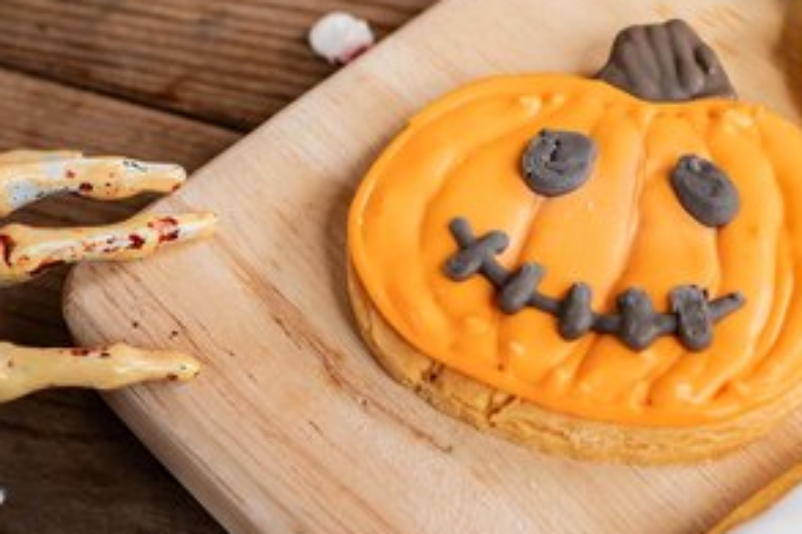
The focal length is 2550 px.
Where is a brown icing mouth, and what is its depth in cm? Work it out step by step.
Position in the image: (578, 297)
Edge pixels: (447, 258), (713, 332)
Span in pixels = sqrt((713 - 447)^2 + (332 - 258)^2) = 276 px
True span ≈ 4.1 cm
Depth = focal length * true span / span in pixels = 2550 * 4.1 / 276 = 37.9 cm
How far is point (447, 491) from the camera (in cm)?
37.8
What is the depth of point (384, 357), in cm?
38.7
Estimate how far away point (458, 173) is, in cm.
39.8
